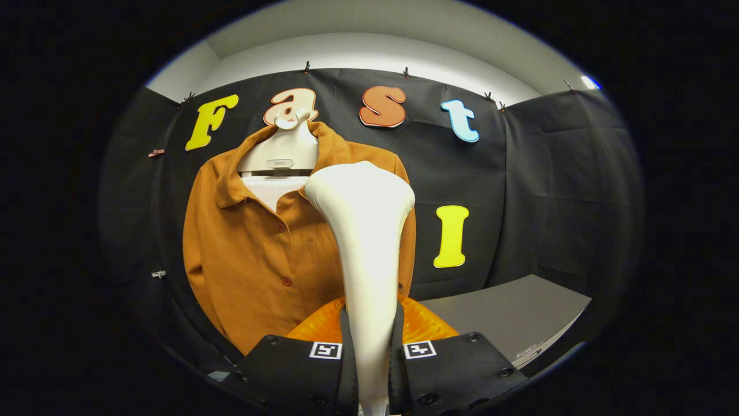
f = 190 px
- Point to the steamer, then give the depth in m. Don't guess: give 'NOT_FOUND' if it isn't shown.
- [363, 231], 0.112 metres
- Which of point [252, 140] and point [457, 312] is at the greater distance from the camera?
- point [457, 312]
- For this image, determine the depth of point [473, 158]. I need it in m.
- 0.780 metres
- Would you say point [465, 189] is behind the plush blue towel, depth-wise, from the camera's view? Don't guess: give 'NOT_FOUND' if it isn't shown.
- NOT_FOUND
